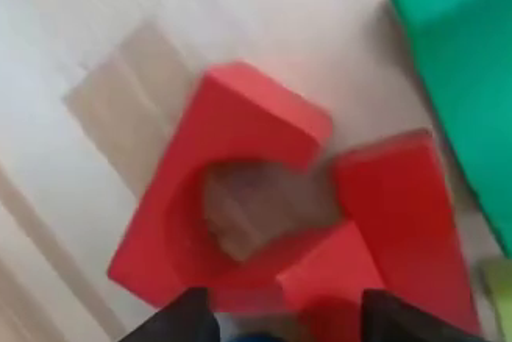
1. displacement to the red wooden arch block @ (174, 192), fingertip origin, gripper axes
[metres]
0.026 to the left, 0.021 up and 0.017 forward
